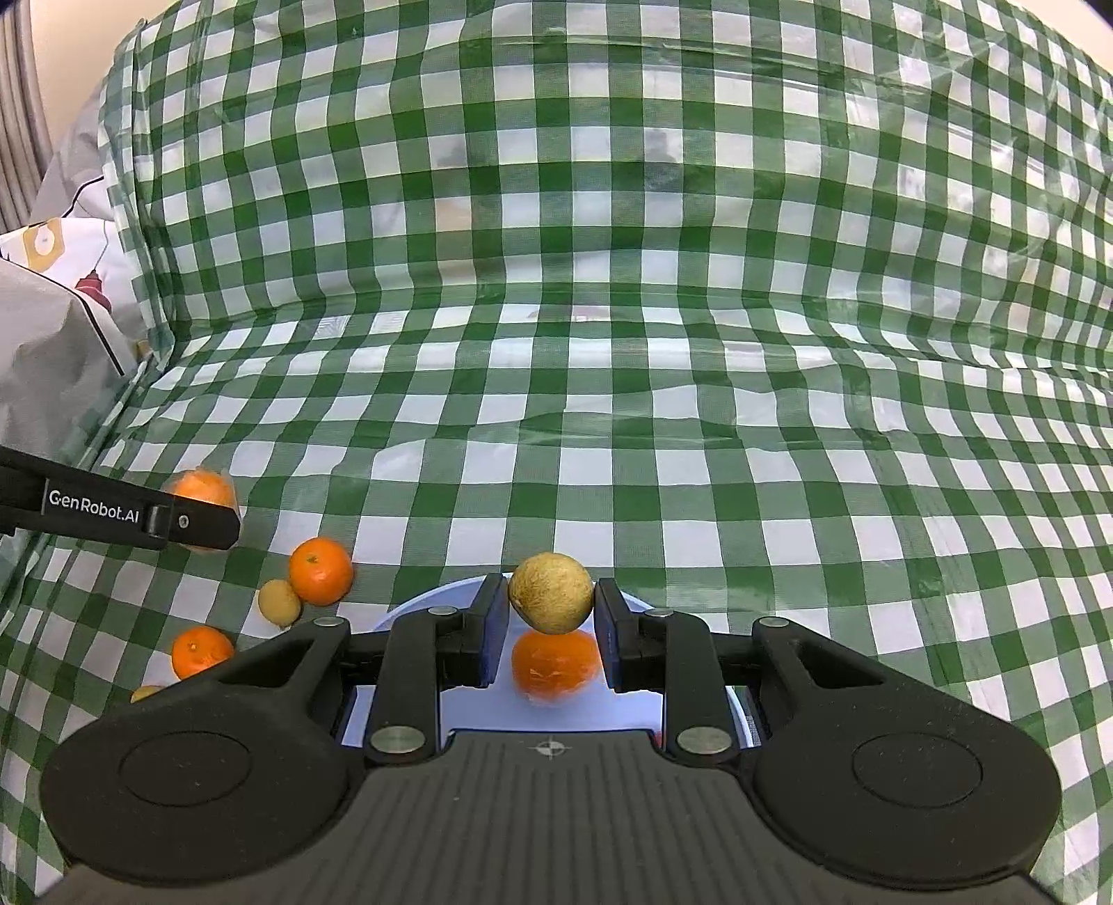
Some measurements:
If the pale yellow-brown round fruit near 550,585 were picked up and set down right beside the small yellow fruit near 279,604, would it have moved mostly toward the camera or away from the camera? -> away from the camera
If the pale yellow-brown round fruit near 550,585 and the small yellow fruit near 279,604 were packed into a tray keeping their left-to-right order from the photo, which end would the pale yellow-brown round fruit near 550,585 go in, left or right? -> right
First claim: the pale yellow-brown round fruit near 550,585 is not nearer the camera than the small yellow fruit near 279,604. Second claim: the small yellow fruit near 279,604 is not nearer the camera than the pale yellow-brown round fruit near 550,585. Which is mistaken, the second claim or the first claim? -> the first claim
